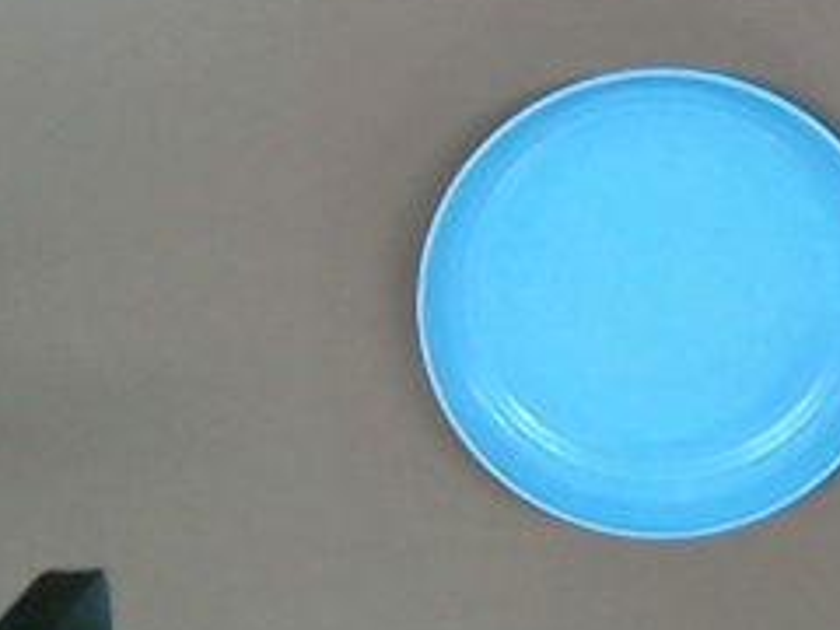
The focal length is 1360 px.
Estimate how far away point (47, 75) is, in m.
0.560
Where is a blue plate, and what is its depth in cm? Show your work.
Pixel: (659, 292)
Edges: (661, 71), (661, 537)
Size in pixels = 537 - 71 = 466 px
Actual size ~ 19.8 cm
Distance from the camera = focal length * actual size / size in pixels = 1360 * 19.8 / 466 = 57.8 cm
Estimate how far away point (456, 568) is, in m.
0.595
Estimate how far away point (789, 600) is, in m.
0.595
